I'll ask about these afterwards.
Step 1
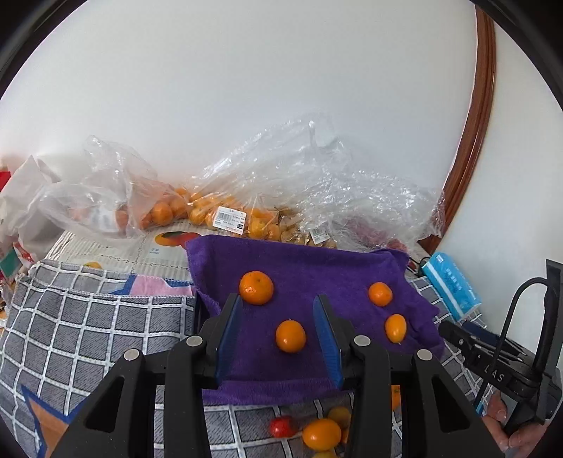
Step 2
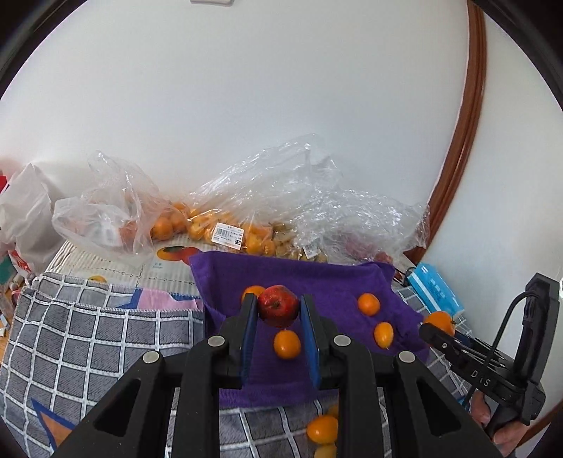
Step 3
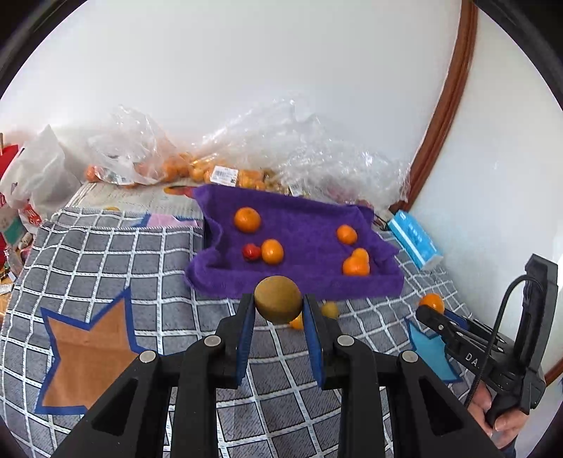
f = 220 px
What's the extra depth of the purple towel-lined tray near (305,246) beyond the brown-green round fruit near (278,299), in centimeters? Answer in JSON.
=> {"value_cm": 24.6}
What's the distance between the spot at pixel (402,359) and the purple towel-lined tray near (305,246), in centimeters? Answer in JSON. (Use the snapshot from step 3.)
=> {"value_cm": 29.5}
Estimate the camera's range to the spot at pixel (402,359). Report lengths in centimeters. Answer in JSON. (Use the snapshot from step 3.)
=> {"value_cm": 6.3}
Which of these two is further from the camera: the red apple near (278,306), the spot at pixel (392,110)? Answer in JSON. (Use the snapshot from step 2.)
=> {"value": "spot at pixel (392,110)"}
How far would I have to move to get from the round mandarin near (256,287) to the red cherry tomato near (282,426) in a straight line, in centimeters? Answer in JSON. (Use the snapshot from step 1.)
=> {"value_cm": 15.2}
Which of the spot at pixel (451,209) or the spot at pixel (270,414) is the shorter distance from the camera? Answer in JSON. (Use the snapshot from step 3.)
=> {"value": "spot at pixel (270,414)"}
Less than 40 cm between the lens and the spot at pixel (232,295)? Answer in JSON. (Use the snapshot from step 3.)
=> {"value": true}
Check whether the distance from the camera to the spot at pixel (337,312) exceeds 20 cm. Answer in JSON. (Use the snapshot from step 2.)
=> {"value": true}
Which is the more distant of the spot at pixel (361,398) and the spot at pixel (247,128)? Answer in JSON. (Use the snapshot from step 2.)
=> {"value": "spot at pixel (247,128)"}
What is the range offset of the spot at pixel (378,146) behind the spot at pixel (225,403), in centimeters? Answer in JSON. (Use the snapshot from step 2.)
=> {"value_cm": 29.2}
